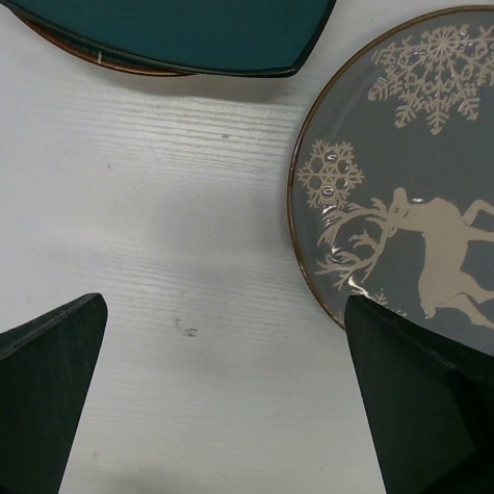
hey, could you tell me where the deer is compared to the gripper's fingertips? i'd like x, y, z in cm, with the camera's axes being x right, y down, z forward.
(14.0, 0.3, 11.3)
